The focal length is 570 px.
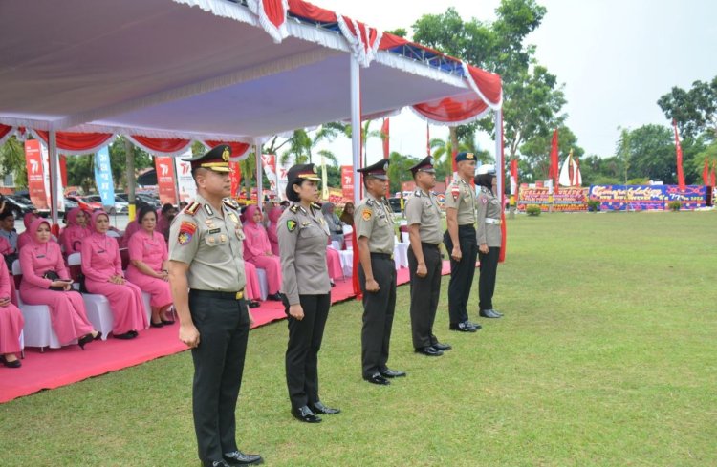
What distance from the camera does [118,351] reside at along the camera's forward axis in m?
5.11

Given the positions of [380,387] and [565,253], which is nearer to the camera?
[380,387]

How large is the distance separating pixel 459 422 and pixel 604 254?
30.8ft

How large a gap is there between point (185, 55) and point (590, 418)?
619cm

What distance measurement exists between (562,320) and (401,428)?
3.26 m

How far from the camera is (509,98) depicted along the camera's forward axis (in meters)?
29.3

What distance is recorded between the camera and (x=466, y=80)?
380 inches

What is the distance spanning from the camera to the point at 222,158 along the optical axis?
264cm

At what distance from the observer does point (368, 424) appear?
3334mm

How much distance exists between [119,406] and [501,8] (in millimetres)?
28317

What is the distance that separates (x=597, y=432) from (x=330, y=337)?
111 inches

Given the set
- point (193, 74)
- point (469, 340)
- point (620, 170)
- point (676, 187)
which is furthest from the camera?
point (620, 170)

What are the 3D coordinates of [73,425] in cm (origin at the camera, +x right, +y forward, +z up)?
(-173, 343, -116)

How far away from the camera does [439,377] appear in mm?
4176

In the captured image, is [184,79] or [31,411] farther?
[184,79]

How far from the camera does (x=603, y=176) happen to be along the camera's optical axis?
71.6 m

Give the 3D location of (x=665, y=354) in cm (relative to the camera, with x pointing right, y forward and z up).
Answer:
(247, 455, -97)

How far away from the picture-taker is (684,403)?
3520 mm

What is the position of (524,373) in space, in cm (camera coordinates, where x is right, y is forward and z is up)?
(123, 419, -104)

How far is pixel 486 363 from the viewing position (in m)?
4.49

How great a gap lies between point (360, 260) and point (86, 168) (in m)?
41.1

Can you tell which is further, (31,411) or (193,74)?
(193,74)

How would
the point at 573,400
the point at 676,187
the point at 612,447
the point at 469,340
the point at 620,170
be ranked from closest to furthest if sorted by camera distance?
the point at 612,447
the point at 573,400
the point at 469,340
the point at 676,187
the point at 620,170
